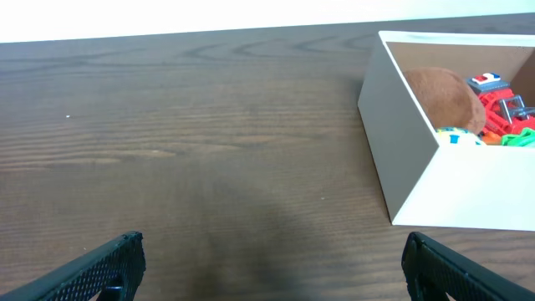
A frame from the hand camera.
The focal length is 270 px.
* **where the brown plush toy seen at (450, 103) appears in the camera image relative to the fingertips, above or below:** Above
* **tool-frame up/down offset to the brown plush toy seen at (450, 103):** 0.3 cm up
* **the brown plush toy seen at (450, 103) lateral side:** Right
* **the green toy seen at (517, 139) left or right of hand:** Right
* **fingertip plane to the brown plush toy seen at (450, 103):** 17.1 cm
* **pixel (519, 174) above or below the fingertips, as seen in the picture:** Above
